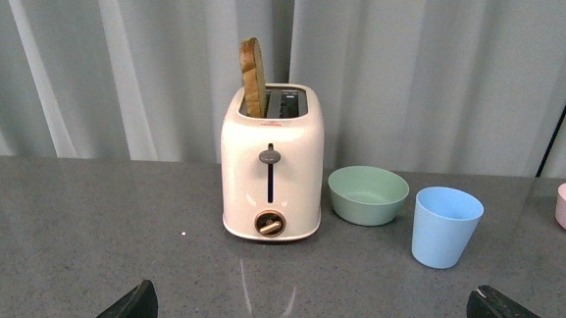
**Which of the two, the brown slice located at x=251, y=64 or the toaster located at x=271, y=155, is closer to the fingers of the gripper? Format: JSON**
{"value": "toaster"}

